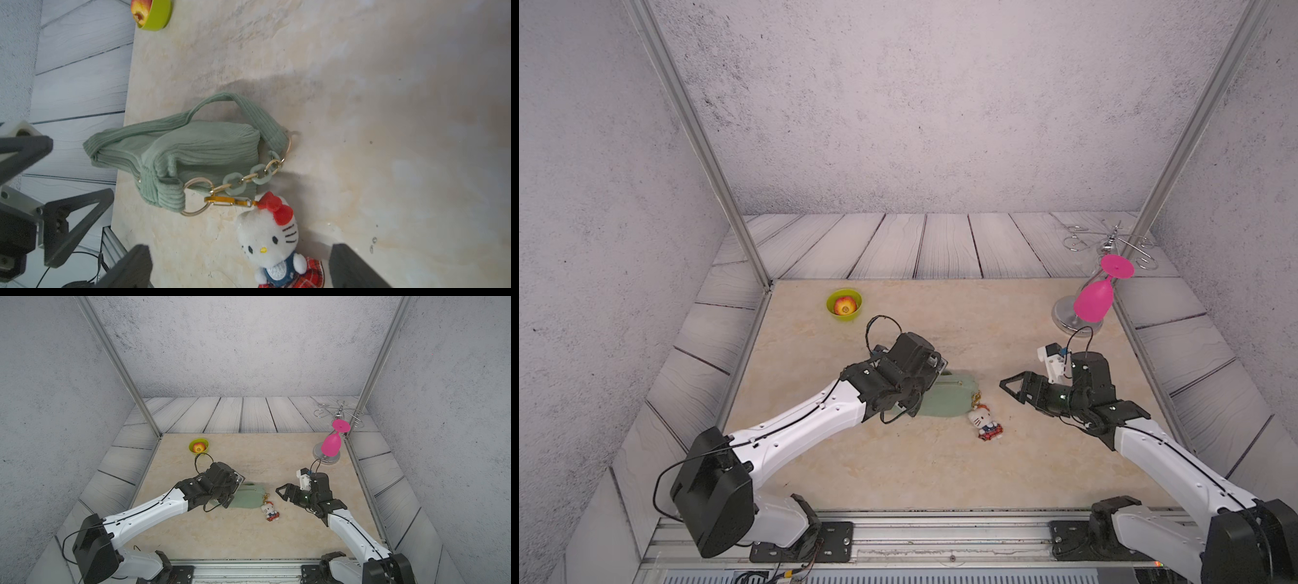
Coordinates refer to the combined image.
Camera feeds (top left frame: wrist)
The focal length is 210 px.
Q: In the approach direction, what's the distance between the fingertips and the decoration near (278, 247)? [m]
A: Roughly 0.051 metres.
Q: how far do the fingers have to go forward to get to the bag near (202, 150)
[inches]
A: Roughly 4.0 inches.
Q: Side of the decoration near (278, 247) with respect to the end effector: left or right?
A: Right.
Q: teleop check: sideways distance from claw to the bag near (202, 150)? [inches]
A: 1.4 inches to the left.
